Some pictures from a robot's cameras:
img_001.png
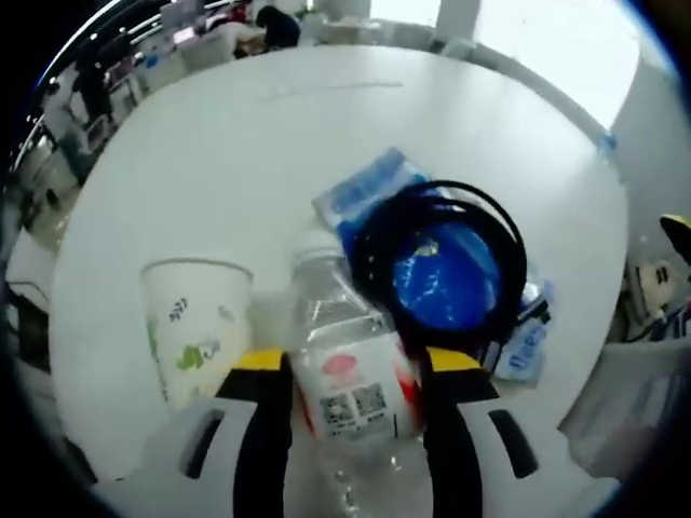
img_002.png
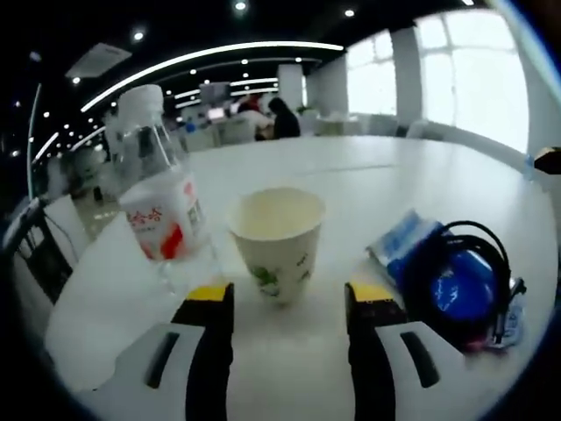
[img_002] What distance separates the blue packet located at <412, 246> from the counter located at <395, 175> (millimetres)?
312 millimetres.
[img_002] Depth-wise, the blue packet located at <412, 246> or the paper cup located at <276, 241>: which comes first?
The paper cup.
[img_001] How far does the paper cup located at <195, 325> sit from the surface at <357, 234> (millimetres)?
109 millimetres.
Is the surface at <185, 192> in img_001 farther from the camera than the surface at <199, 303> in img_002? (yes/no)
Yes.
